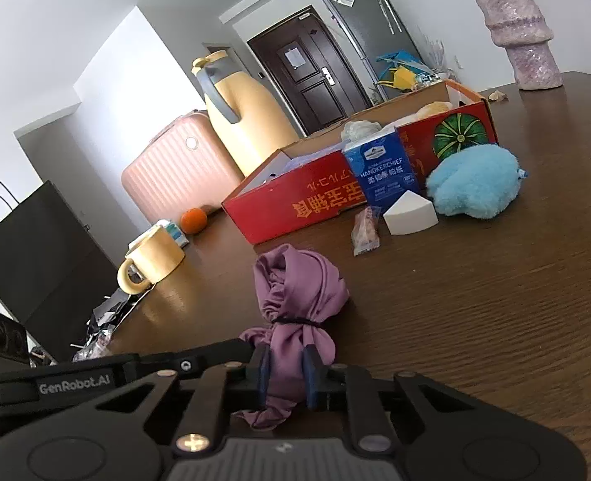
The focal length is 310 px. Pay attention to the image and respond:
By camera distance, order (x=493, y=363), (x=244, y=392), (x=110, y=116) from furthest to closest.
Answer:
(x=110, y=116), (x=493, y=363), (x=244, y=392)

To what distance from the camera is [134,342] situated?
367 millimetres

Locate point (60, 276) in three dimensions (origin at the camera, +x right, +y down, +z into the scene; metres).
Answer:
(-0.488, 0.058, 0.505)

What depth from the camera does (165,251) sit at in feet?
1.752

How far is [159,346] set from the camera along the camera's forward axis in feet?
1.042

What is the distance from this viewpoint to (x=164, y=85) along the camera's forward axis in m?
2.604

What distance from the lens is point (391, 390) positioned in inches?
3.07

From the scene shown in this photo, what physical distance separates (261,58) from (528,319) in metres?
5.124

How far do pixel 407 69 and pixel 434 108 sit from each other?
92.54 inches

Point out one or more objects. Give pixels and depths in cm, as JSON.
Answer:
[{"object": "yellow mug", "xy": [152, 260], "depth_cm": 51.9}, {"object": "fluffy blue soft toy", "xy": [474, 183], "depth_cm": 20.5}, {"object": "purple cloth", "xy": [301, 287], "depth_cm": 15.6}, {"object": "white wedge sponge", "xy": [410, 218], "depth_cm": 24.3}, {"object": "red cardboard box", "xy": [310, 199], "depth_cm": 34.6}, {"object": "yellow jug", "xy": [243, 116], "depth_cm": 54.6}]

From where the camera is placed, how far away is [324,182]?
1.076 feet

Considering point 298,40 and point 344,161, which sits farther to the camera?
point 298,40

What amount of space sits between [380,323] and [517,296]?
0.087 metres

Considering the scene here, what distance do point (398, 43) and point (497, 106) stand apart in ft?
8.842

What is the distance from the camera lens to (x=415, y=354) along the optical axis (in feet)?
0.494

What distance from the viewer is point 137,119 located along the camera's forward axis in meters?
2.853

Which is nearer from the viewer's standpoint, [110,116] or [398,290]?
[398,290]

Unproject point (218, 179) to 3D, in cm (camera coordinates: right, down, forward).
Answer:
(-17.2, -14.0, 67.9)
